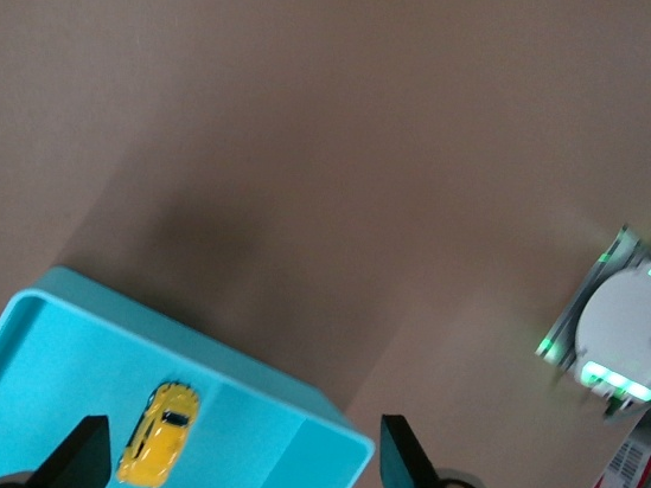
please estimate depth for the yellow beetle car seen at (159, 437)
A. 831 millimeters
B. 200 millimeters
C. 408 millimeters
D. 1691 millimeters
C
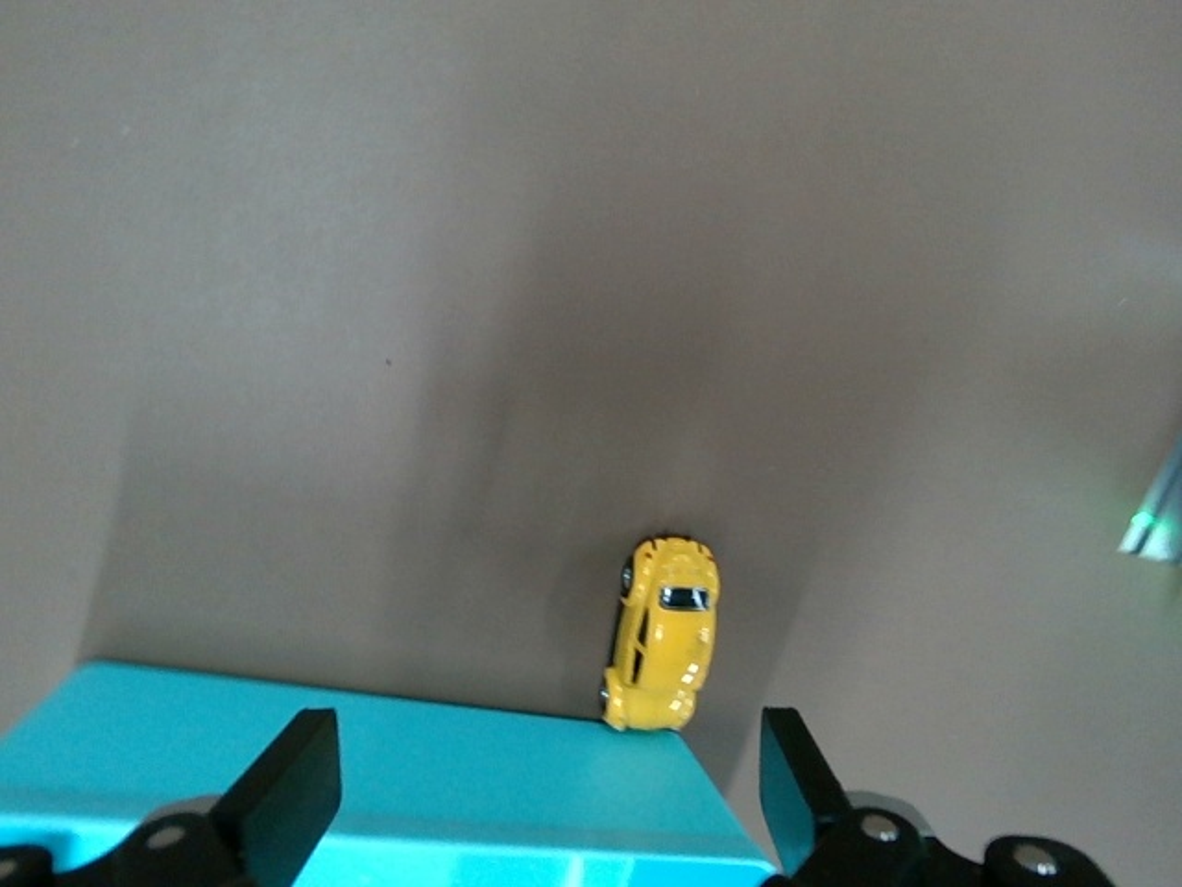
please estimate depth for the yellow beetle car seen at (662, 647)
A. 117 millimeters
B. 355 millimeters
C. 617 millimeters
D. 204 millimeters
B
